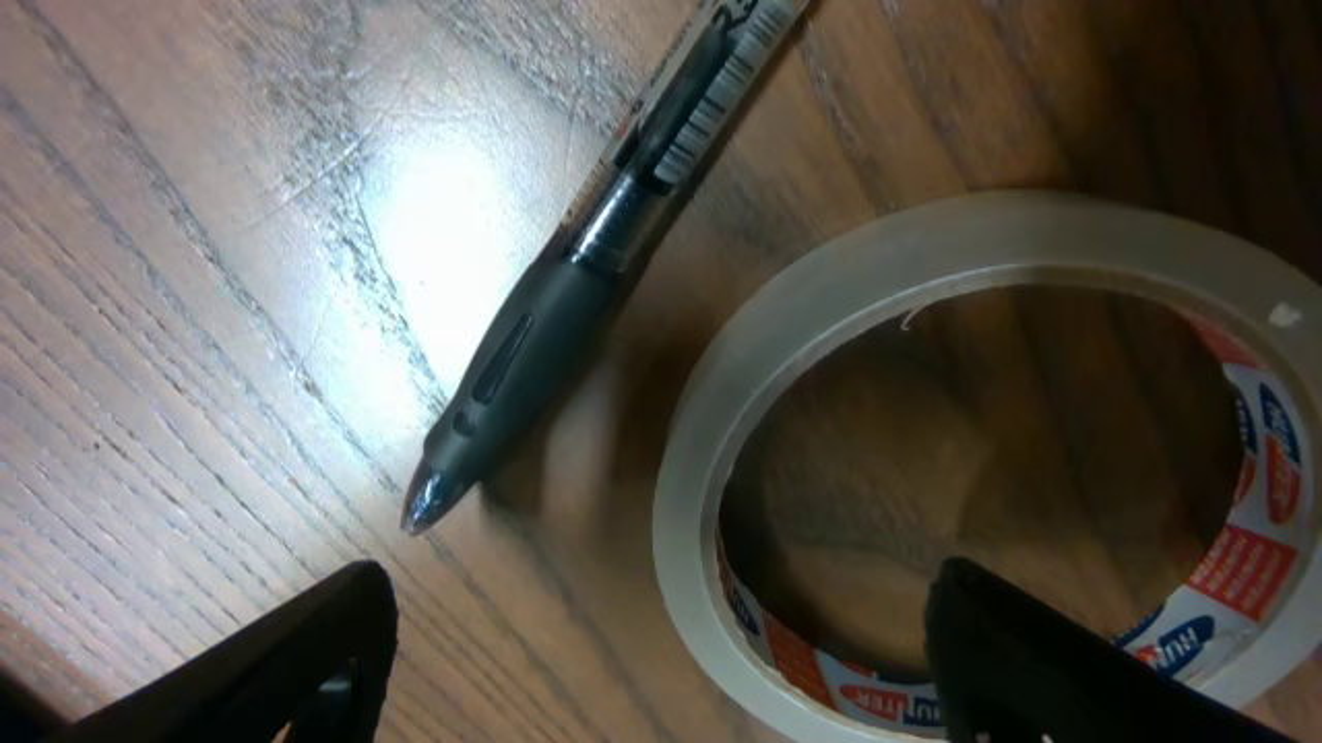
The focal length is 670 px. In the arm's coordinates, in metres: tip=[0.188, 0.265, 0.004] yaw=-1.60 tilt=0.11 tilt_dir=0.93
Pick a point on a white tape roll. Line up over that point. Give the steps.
White tape roll: pixel (1232, 630)
Going straight down, the gripper lands at: (658, 580)
Offset right in the image ≈ 0.084 m
Offset up in the image ≈ -0.004 m
Image right, in the arm's axes = (cos(yaw), sin(yaw)) = (cos(-1.60), sin(-1.60)) = (-0.029, -1.000)
Image up, in the arm's axes = (-sin(yaw), cos(yaw)) = (1.000, -0.029)
Move = offset right · image right + offset up · image up = 0.084 · (-0.029, -1.000) + (-0.004) · (1.000, -0.029) = (-0.006, -0.084) m
Goal = tip + move = (0.188, 0.265) + (-0.006, -0.084) = (0.182, 0.181) m
Length of the move = √((-0.006)² + (-0.084)²) = 0.084 m
Lined up to begin with (within 0.02 m)? 0.084 ≥ 0.02, so no
